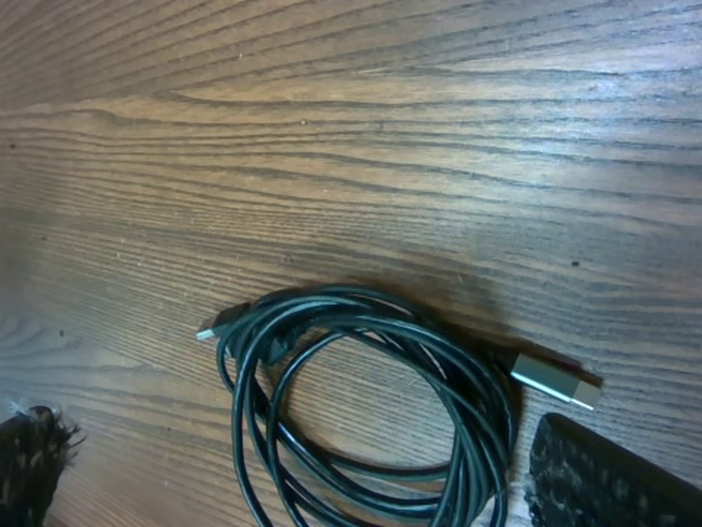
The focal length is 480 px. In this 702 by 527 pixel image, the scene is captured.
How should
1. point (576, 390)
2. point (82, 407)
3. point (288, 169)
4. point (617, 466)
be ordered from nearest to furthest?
point (617, 466) → point (576, 390) → point (288, 169) → point (82, 407)

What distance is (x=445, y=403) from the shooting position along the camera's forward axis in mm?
176

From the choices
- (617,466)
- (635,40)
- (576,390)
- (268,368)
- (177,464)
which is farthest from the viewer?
(177,464)

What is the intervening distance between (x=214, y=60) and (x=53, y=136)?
153 millimetres

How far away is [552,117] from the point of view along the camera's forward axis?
0.16m

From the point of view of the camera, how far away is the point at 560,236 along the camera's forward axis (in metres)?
0.17

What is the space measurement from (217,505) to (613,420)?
0.734ft

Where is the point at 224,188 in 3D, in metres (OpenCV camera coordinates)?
(-0.064, -0.038, 0.233)

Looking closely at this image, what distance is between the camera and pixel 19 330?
36.7cm

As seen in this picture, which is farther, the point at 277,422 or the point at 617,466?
the point at 277,422

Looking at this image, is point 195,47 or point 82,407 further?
point 82,407

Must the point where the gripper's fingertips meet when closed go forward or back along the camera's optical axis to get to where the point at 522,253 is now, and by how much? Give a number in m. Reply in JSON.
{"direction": "forward", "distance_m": 0.078}

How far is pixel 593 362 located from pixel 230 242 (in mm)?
165

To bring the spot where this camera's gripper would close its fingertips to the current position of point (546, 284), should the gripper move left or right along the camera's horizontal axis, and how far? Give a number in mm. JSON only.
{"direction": "right", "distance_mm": 77}

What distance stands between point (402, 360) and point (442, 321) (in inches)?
1.11

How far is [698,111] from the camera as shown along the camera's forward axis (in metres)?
0.14

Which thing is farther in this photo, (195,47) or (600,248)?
(195,47)

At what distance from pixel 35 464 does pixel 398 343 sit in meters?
0.12

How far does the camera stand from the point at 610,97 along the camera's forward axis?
15.3cm

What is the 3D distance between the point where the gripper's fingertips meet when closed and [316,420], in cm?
14.3

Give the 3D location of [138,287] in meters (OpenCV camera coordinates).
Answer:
(-0.131, 0.015, 0.281)

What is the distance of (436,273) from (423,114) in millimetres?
60

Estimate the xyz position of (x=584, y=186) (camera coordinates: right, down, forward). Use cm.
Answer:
(7.5, -2.5, 16.0)

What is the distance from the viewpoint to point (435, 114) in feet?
0.58

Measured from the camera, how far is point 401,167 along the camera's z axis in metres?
0.19

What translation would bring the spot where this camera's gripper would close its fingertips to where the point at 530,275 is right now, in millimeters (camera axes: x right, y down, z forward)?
(72, -30, 79)

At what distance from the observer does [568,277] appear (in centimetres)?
16.7
